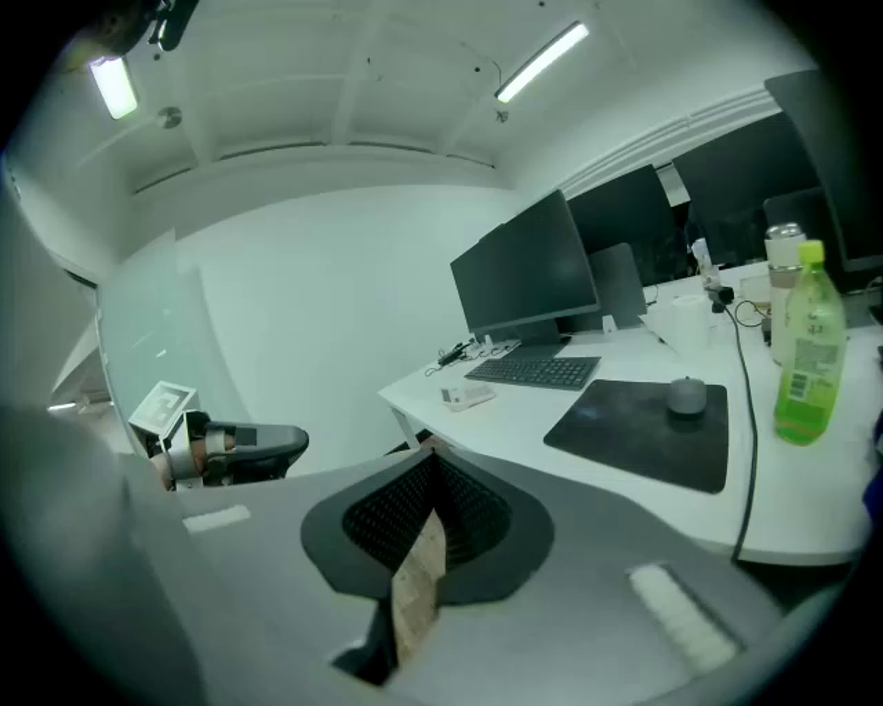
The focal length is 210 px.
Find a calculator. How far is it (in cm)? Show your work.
Pixel: (467, 397)
Edges: (444, 400), (495, 395)
Size in the image = sqrt((495 - 444)^2 + (400 - 395)^2) = 51 px
Real size: about 12.9 cm
Depth = focal length * real size / size in the image = 210 * 12.9 / 51 = 53.1 cm
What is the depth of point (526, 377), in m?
0.50
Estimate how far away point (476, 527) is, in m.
0.07
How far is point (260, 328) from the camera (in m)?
1.24
